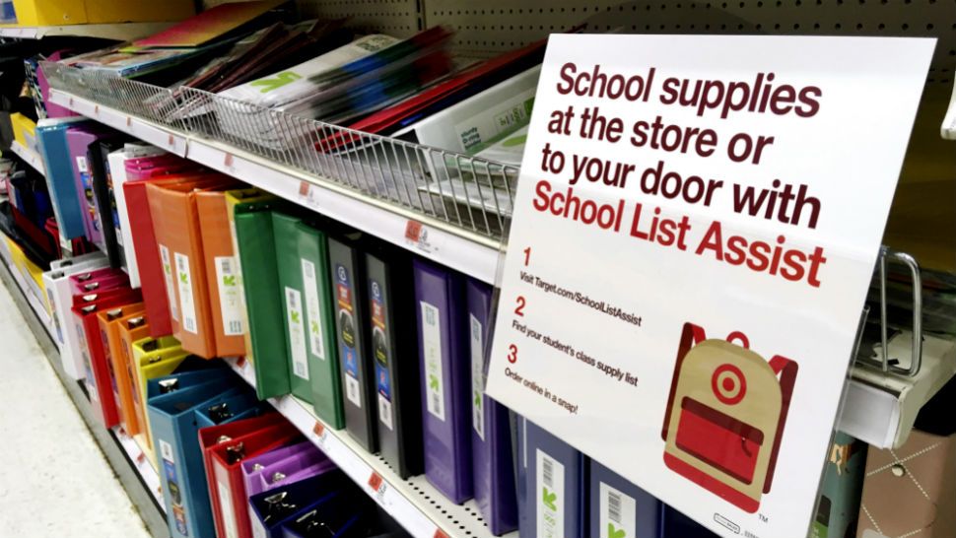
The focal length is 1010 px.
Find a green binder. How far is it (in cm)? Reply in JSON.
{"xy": [320, 325], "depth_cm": 145.0}
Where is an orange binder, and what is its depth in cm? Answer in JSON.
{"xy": [185, 261], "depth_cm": 167.1}
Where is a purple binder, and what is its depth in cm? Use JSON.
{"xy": [488, 425], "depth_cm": 119.9}
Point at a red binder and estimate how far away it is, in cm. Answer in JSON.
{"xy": [97, 348], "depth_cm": 227.9}
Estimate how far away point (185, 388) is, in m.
1.903
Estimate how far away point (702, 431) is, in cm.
83.0
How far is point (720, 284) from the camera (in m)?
0.808
